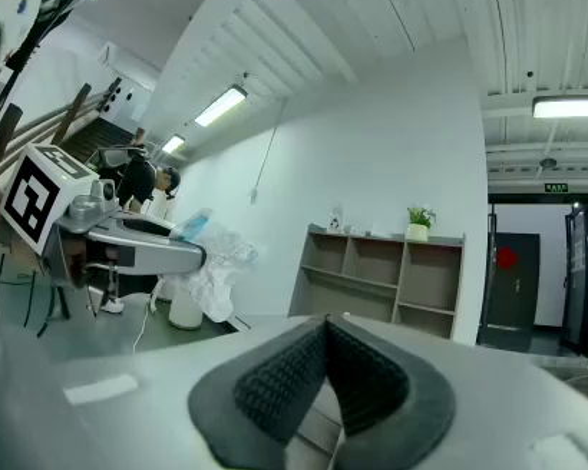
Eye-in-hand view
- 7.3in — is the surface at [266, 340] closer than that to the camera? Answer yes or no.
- yes
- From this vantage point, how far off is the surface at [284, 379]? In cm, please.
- About 8.2cm from the camera.
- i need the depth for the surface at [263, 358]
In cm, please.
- About 7.5cm from the camera.
